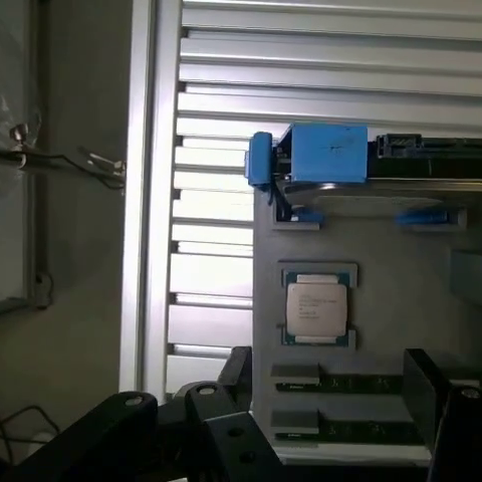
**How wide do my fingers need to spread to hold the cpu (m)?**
around 0.043 m

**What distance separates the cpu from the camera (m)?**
around 0.280 m

